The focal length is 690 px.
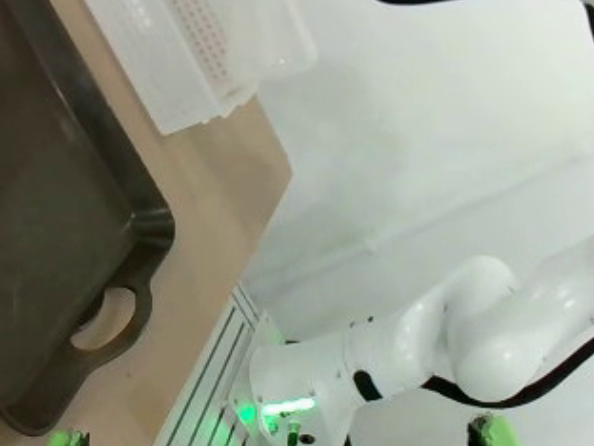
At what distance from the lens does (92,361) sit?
434 millimetres

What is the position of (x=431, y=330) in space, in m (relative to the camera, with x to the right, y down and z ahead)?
(0.199, 0.157, 0.997)

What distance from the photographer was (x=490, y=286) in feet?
3.152

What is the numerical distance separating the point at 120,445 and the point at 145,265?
15.1 centimetres

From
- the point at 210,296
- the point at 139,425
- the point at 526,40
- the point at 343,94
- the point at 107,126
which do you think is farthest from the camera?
the point at 343,94

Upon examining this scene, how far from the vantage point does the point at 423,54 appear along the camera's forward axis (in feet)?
4.964

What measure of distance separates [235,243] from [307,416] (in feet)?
1.244

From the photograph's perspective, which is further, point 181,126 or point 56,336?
point 181,126

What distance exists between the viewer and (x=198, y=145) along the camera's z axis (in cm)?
78.6

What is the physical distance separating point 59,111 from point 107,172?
6.8 centimetres

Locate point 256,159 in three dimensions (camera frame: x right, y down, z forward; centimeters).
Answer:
(-5.5, -8.7, 93.5)

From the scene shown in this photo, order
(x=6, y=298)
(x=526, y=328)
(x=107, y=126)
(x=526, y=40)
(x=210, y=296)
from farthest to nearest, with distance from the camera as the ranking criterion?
(x=526, y=40) → (x=526, y=328) → (x=210, y=296) → (x=107, y=126) → (x=6, y=298)

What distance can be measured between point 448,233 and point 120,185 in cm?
123.9

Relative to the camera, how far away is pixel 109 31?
0.663 m

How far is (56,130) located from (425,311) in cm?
64.7

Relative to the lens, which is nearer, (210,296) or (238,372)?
(210,296)

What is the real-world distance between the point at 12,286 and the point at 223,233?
0.350m

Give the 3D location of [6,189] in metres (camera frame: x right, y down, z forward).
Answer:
(-0.200, -0.024, 0.448)

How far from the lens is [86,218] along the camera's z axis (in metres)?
0.526

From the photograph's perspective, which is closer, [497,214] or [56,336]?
[56,336]

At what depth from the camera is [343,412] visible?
1037 mm

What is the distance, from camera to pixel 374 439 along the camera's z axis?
5.783 ft

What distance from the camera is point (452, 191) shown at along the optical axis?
1659 mm
